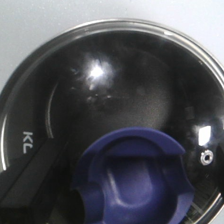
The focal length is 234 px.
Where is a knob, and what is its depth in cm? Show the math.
Location: (134, 183)
Opposite edges: (73, 177), (187, 177)
Size in pixels = 187 - 73 = 114 px
Real size ~ 5.1 cm
Depth = focal length * real size / size in pixels = 234 * 5.1 / 114 = 10.5 cm
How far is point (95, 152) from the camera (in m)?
0.100
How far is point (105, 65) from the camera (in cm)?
19.6
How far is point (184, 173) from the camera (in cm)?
11.0
